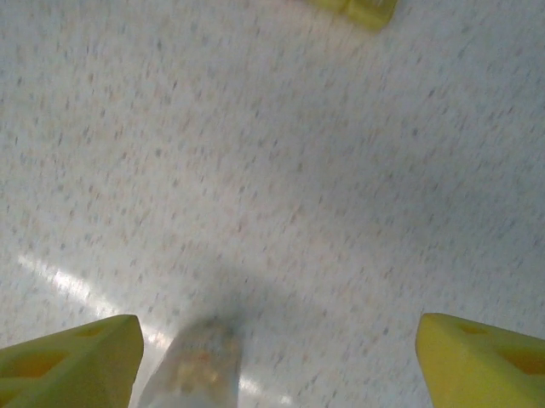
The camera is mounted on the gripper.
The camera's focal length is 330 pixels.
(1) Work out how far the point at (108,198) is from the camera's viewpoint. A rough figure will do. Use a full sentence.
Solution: From the lens, the point at (108,198) is about 0.23 meters away.
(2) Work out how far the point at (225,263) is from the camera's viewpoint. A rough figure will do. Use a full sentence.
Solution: From the lens, the point at (225,263) is about 0.23 meters away.
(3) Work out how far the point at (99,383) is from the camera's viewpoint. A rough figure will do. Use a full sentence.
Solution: From the lens, the point at (99,383) is about 0.07 meters away.
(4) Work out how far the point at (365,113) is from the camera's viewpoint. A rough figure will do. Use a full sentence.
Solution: From the lens, the point at (365,113) is about 0.24 meters away.
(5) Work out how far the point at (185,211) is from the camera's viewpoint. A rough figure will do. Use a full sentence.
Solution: From the lens, the point at (185,211) is about 0.23 meters away.
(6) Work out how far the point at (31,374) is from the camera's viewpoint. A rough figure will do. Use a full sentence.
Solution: From the lens, the point at (31,374) is about 0.07 meters away.
